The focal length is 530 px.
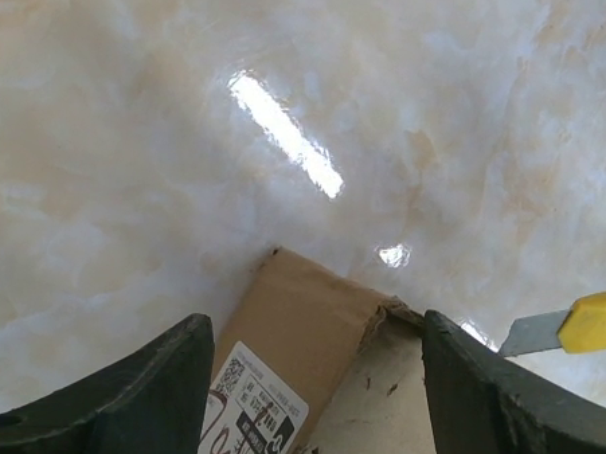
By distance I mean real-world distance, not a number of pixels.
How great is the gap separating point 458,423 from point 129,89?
17.6 cm

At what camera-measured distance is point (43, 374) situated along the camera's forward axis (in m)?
0.210

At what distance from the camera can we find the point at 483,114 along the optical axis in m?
0.279

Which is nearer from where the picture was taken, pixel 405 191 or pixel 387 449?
pixel 387 449

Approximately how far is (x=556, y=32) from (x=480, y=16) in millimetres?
53

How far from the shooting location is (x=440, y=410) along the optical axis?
0.403ft

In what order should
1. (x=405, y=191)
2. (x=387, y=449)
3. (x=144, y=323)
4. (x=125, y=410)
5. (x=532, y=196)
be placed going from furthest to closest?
(x=532, y=196), (x=405, y=191), (x=144, y=323), (x=387, y=449), (x=125, y=410)

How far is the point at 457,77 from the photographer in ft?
0.888

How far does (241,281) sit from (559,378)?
21.8 cm

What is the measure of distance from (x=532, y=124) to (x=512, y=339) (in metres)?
0.168

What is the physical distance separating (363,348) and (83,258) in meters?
0.127

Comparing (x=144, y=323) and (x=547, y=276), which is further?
(x=547, y=276)

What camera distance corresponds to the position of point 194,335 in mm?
127

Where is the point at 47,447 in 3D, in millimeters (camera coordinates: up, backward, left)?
(-26, -61, 30)

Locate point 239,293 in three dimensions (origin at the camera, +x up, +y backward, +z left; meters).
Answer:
(-0.030, -0.238, 0.029)

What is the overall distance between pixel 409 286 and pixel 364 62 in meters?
0.113

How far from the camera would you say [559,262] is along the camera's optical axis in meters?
0.310

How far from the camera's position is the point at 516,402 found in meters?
0.081

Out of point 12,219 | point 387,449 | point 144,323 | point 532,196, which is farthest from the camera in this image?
point 532,196

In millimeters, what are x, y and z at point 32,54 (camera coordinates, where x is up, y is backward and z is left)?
(64, -200, 101)

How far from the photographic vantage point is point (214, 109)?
22.7 centimetres

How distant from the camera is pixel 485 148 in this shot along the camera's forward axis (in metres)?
0.281
